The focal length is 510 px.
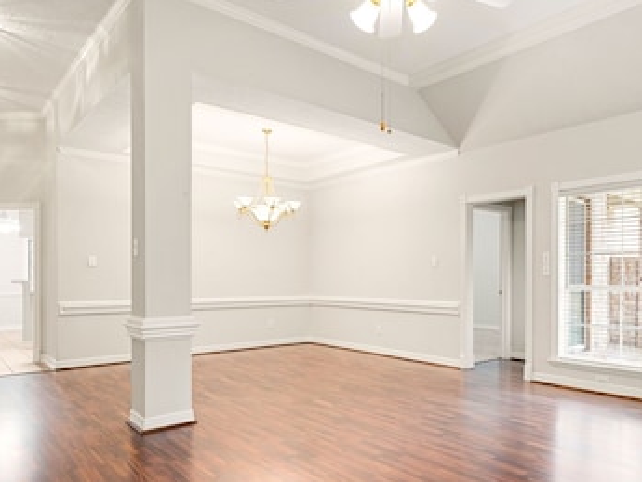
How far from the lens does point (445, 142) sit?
6.08 m

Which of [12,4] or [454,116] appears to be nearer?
[12,4]

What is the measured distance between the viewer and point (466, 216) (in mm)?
6097

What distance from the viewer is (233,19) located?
443 cm

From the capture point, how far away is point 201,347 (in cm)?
772

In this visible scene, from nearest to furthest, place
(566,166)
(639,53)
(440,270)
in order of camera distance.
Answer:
(639,53) → (566,166) → (440,270)

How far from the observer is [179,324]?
398 cm

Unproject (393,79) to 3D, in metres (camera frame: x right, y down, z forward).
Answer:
(0.81, -1.74, 5.53)

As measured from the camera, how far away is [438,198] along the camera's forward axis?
6.53 m

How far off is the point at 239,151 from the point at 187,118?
3.99 meters

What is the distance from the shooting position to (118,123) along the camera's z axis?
226 inches

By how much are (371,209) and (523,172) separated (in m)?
2.71

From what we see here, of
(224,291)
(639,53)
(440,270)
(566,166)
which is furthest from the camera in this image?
(224,291)

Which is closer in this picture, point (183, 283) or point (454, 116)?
point (183, 283)

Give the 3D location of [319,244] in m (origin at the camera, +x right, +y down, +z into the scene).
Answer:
(0.02, 0.08, 8.83)

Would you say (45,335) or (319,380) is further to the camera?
(45,335)

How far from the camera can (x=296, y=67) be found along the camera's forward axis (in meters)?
4.76

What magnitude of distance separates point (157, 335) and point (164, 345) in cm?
11

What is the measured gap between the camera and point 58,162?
6.78m

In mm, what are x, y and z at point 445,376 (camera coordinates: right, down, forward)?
(1449, 1572, 5589)

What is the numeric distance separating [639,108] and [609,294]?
180 cm

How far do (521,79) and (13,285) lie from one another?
1177 cm

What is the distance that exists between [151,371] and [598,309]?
4156 millimetres
